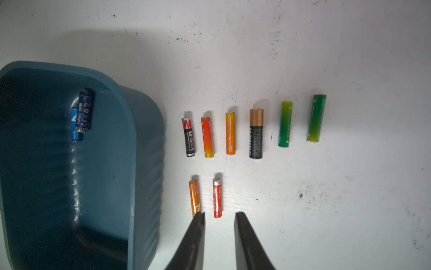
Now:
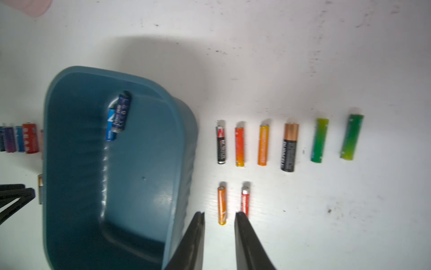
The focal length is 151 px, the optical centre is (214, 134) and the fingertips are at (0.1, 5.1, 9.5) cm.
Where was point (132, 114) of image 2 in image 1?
[96, 112]
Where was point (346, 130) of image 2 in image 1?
[311, 111]
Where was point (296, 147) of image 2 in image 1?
[262, 133]
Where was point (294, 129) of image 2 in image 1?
[259, 115]
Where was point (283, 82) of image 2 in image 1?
[245, 66]
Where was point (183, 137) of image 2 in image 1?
[135, 131]
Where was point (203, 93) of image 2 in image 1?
[167, 84]
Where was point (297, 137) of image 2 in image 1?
[262, 122]
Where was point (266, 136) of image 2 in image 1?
[232, 124]
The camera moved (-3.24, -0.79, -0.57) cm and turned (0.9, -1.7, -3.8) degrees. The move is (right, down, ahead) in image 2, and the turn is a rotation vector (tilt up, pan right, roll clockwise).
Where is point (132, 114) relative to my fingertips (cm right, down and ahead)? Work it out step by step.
In image 1: (96, 112)
Lens distortion: small
Corrected for the turn = (96, 112) rotated by (-0.9, 1.7, 3.8) degrees = (105, 107)
Parallax in x = 105 - 132 = -27 px
Pixels from centre = 105 - 214 = -109 px
Depth = (focal length * move right - pixels from centre * move ahead) / parallax = (151 * (-3.24) - (-109) * (-0.57)) / (-27) = (-489.24 - 62.13) / (-27) = -551.37 / (-27) = 20.4 cm
Right of the camera: about -11.2 cm
Down from the camera: about -2.5 cm
From the fingertips = (right, down, depth) - fingertips = (-11.2, -2.5, 20.4) - (0.1, 5.1, 9.5) = (-11.3, -7.6, 10.9) cm
Would closing now pinch that exact spot? no
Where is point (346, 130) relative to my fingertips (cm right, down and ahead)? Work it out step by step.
In image 1: (311, 111)
Lens distortion: small
Corrected for the turn = (311, 111) rotated by (-0.9, 1.7, 3.8) degrees = (319, 120)
Parallax in x = 319 - 346 = -27 px
Pixels from centre = 319 - 214 = 105 px
Depth = (focal length * move right - pixels from centre * move ahead) / parallax = (151 * (-3.24) - 105 * (-0.57)) / (-27) = (-489.24 - (-59.85)) / (-27) = -429.39 / (-27) = 15.9 cm
Right of the camera = (x - centre x) * depth / focal length = (346 - 214) * 15.9 / 151 = 13.9 cm
Down from the camera = (y - centre y) * depth / focal length = (130 - 134) * 15.9 / 151 = -0.4 cm
From the fingertips = (right, down, depth) - fingertips = (13.9, -0.4, 15.9) - (0.1, 5.1, 9.5) = (13.8, -5.5, 6.4) cm
Would closing now pinch that exact spot? no
